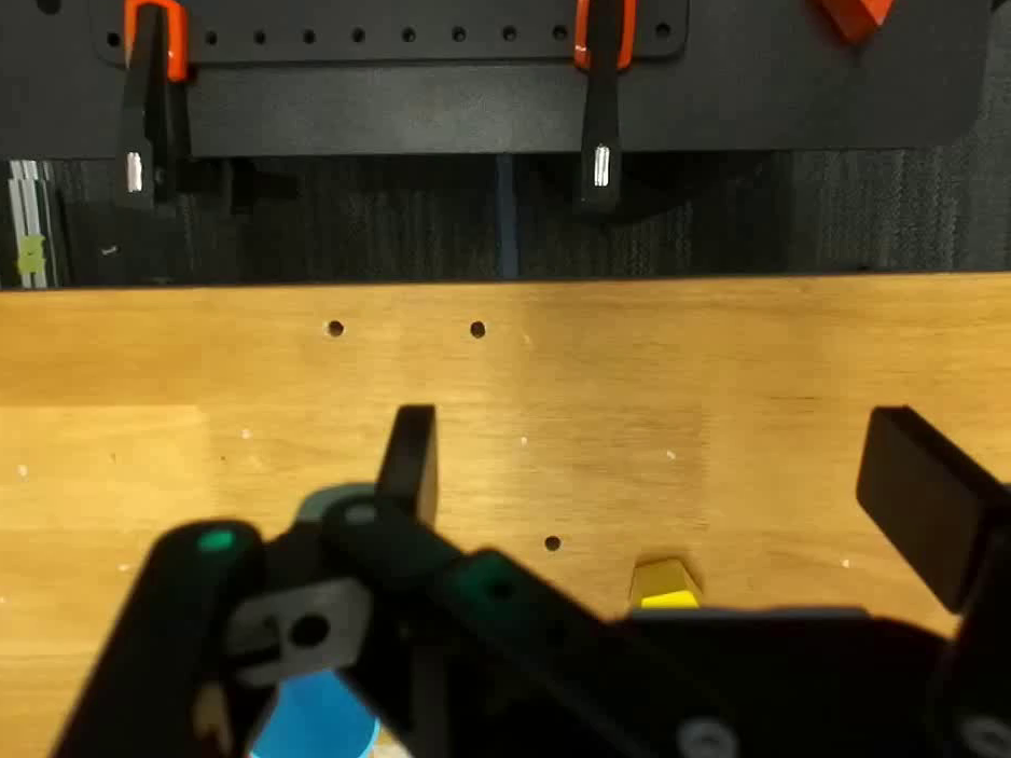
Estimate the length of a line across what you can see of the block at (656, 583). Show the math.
Physical size ≈ 3.5 cm
Endpoints: (632, 583), (695, 583)
Size in pixels = 695 - 632 = 63 px
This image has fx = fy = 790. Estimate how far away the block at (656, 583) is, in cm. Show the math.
Distance from the camera = focal length * physical size / size in pixels = 790 * 3.5 / 63 = 43.9 cm
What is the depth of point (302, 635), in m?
0.113
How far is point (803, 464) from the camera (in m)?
0.440
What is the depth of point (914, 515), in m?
0.143
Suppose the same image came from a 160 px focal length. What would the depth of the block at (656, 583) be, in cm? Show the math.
Distance from the camera = focal length * physical size / size in pixels = 160 * 3.5 / 63 = 8.9 cm
